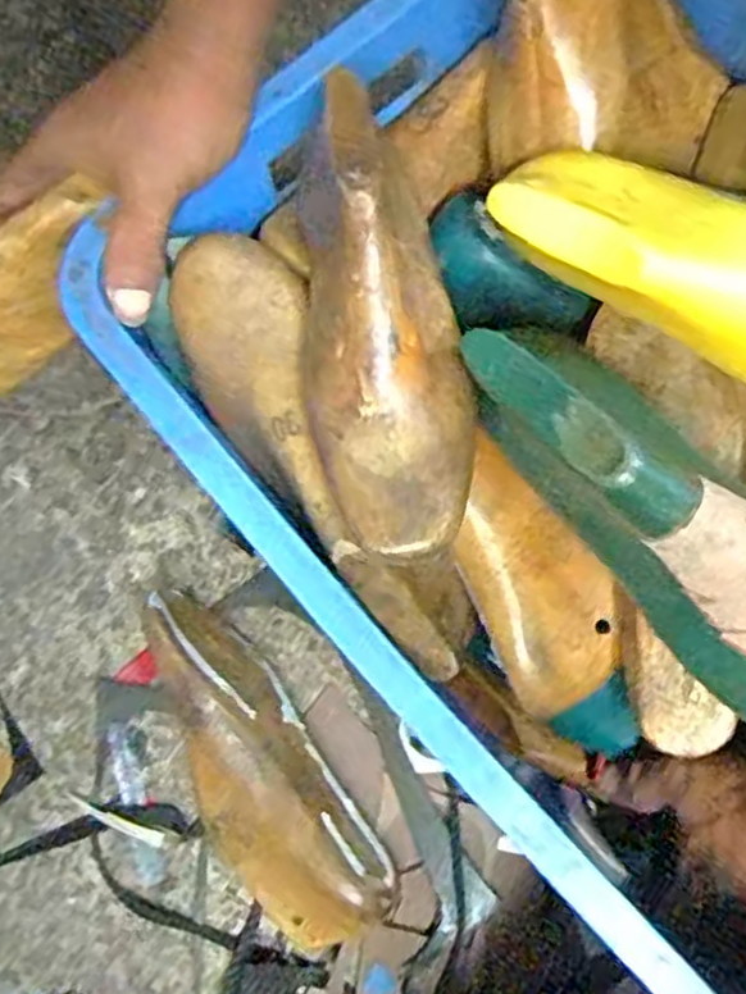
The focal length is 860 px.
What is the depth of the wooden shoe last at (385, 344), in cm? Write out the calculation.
Edges: (325, 75), (438, 551)
Physical size ≈ 22.1 cm
Size in the image = sqrt((438 - 325)^2 + (551 - 75)^2) = 489 px
Depth = focal length * physical size / size in the image = 860 * 22.1 / 489 = 38.9 cm
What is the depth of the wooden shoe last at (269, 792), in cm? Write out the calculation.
Edges: (145, 598), (359, 937)
Physical size ≈ 26.7 cm
Size in the image = sqrt((359 - 145)^2 + (937 - 598)^2) = 401 px
Depth = focal length * physical size / size in the image = 860 * 26.7 / 401 = 57.3 cm
